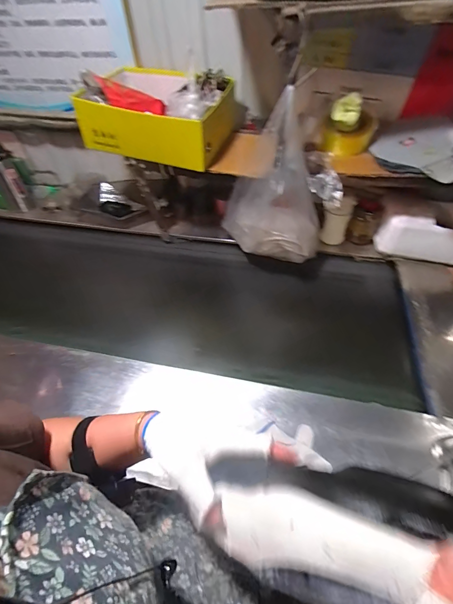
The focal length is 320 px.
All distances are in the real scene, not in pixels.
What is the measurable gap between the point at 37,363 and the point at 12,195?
678 mm

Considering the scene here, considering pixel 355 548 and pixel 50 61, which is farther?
pixel 50 61

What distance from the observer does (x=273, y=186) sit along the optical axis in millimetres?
704

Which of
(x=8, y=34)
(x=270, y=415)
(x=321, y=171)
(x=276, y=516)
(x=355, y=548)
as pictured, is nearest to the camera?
(x=355, y=548)

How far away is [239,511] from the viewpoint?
29.6 cm

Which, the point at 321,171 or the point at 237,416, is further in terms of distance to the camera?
the point at 321,171

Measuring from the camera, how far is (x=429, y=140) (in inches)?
29.38

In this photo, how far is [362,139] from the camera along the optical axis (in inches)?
31.16

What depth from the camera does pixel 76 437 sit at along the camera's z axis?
39.6 cm

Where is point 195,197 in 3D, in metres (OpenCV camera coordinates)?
(-0.102, -0.346, 1.053)

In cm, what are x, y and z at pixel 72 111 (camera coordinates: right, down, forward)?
(-47.2, -58.4, 97.3)

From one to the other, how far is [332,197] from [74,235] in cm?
83.9

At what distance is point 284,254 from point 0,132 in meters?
1.026

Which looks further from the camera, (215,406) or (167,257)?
(167,257)

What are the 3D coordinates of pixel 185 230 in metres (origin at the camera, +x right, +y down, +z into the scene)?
(-0.140, -0.242, 1.076)

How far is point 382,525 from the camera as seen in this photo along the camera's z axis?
0.245 meters

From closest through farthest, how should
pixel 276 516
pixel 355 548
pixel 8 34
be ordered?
pixel 355 548, pixel 276 516, pixel 8 34

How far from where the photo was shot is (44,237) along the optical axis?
1.089 m

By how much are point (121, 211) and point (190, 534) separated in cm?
94.8

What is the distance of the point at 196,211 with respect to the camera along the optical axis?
1089 mm

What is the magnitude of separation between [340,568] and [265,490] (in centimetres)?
8.0

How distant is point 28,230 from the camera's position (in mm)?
1099

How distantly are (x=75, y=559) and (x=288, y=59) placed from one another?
0.804 metres
